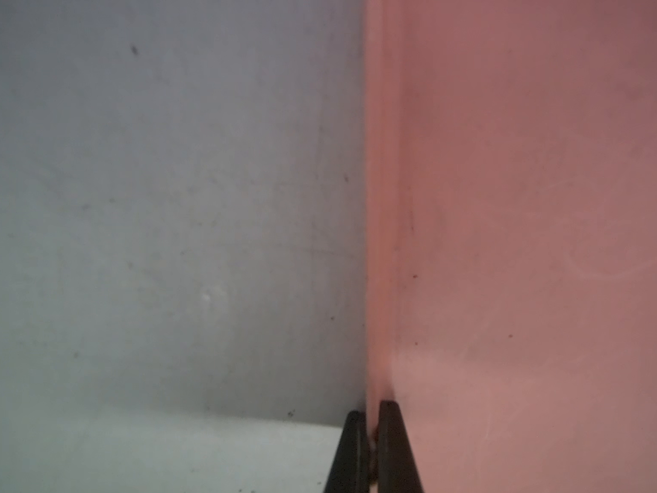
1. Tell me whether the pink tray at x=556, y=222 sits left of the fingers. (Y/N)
N
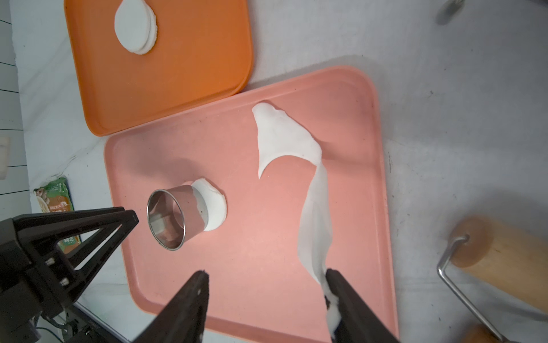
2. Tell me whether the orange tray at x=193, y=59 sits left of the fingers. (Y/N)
Y
